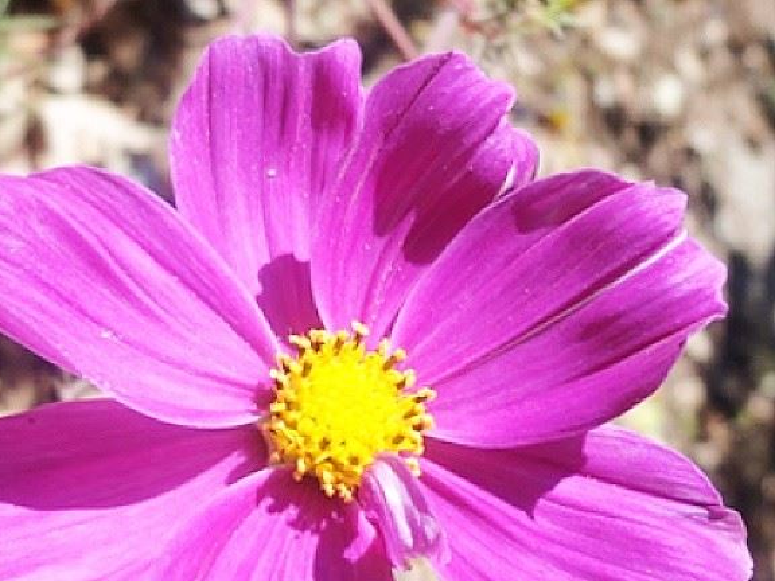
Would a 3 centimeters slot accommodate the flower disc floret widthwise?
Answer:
Yes
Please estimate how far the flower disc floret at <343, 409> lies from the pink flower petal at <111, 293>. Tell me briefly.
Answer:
They're about 2.5 centimeters apart.
